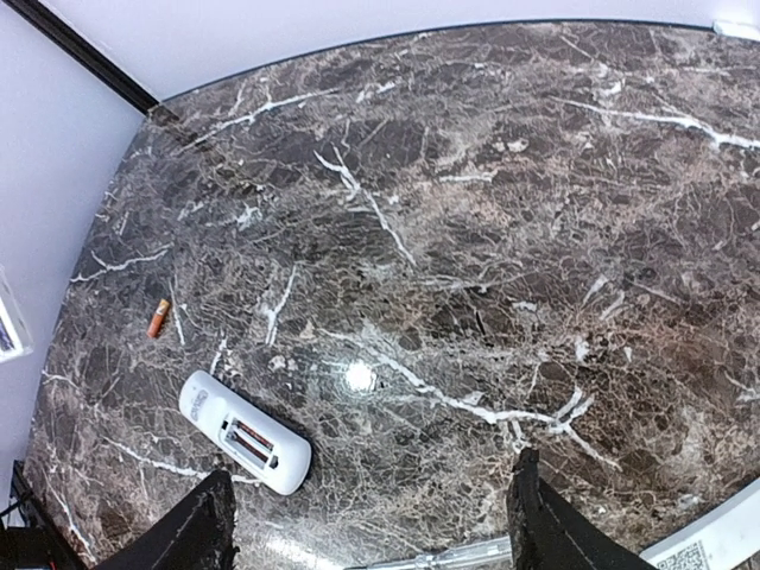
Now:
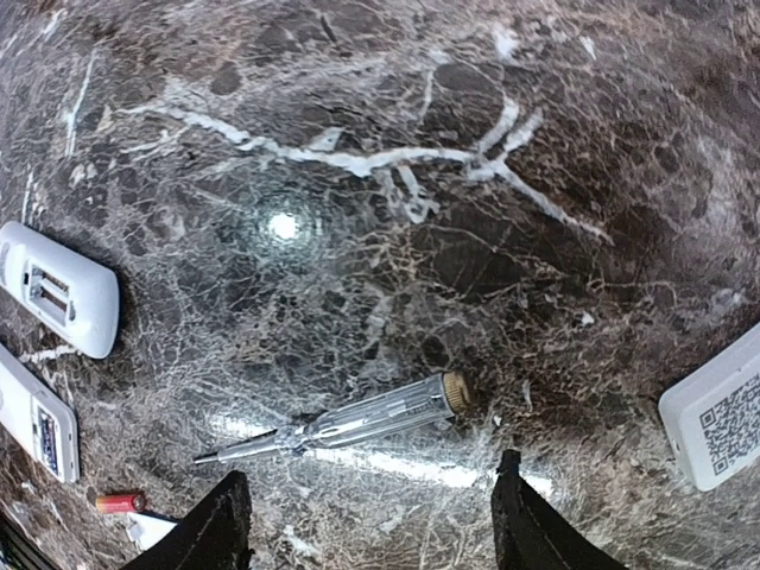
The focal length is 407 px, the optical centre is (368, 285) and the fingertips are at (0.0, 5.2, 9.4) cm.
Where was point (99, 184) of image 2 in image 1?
[299, 377]
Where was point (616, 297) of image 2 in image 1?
[620, 499]
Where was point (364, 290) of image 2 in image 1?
[483, 486]
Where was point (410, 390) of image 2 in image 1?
[500, 541]
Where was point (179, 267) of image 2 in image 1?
[364, 452]
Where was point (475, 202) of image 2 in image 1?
[550, 445]
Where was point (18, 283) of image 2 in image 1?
[215, 426]
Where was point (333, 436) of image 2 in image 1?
[450, 562]
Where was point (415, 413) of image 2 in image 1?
[501, 554]
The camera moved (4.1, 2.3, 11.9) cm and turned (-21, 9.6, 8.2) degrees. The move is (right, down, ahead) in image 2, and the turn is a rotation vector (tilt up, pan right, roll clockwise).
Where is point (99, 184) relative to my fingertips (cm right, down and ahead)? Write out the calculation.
Same point in image 1: (299, 377)
Lens distortion: too large to triangulate
Depth by eye ≈ 17.8 cm
Right of the camera ≈ -14.2 cm
Down from the camera ≈ -5.3 cm
From the fingertips = (right, down, depth) - fingertips = (-14.2, -5.3, 17.8) - (0.0, 5.2, 9.4) = (-14.2, -10.5, 8.4) cm
Between the fingers? no
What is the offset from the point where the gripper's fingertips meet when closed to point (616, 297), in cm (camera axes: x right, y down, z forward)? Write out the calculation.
Same point in image 1: (620, 499)
Lens distortion: too large to triangulate
Depth by eye ≈ 11.6 cm
Right of the camera ≈ 8.1 cm
Down from the camera ≈ 0.4 cm
From the fingertips = (right, down, depth) - fingertips = (8.1, 0.4, 11.6) - (0.0, 5.2, 9.4) = (8.1, -4.8, 2.2) cm
Between the fingers? no
